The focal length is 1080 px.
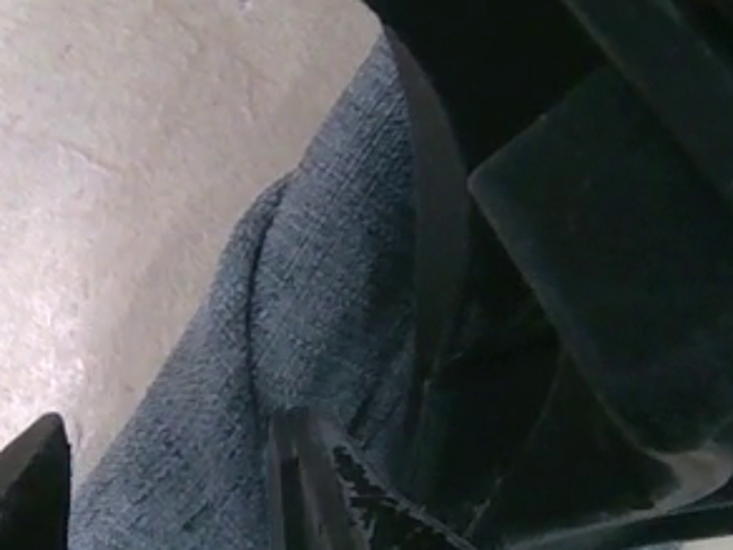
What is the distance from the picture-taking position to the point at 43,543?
0.366 feet

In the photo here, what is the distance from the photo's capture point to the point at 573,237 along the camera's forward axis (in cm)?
6.7

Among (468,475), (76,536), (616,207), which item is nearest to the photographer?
(616,207)

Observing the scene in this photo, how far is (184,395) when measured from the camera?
6.53 inches

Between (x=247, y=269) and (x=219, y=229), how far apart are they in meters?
0.015

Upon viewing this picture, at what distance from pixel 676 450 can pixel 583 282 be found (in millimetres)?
11

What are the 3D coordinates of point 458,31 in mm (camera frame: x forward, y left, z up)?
(88, -7, 20)

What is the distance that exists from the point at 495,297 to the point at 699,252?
0.222ft

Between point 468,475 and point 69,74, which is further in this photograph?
point 69,74

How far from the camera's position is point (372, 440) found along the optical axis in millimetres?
172

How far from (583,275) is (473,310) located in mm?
66

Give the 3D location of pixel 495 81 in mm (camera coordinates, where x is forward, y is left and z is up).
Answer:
(93, -11, 16)

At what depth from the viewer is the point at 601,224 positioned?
0.216ft

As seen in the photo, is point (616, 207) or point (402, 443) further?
point (402, 443)

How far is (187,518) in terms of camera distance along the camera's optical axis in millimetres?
166

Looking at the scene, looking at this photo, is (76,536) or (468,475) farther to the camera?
(76,536)

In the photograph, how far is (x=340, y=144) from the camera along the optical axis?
16.2 cm

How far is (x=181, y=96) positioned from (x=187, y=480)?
0.202ft

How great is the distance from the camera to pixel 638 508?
0.357 ft

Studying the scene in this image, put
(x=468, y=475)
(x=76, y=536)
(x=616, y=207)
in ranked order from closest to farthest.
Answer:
(x=616, y=207) < (x=468, y=475) < (x=76, y=536)

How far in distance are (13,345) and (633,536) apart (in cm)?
10.4

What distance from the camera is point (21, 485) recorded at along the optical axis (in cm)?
11.0

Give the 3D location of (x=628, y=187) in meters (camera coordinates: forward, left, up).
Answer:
(0.066, -0.015, 0.005)
